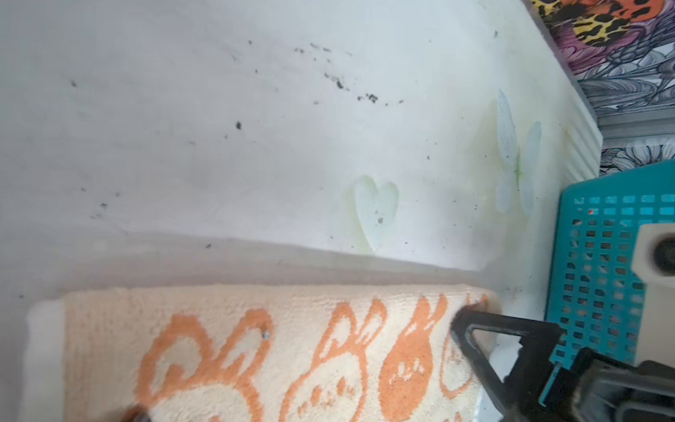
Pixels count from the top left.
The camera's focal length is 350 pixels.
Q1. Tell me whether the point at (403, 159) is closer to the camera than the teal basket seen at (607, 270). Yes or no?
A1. Yes

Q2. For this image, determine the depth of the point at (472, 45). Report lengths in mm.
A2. The camera is 229 millimeters from the point at (472, 45).

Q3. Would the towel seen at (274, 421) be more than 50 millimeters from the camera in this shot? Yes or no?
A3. Yes

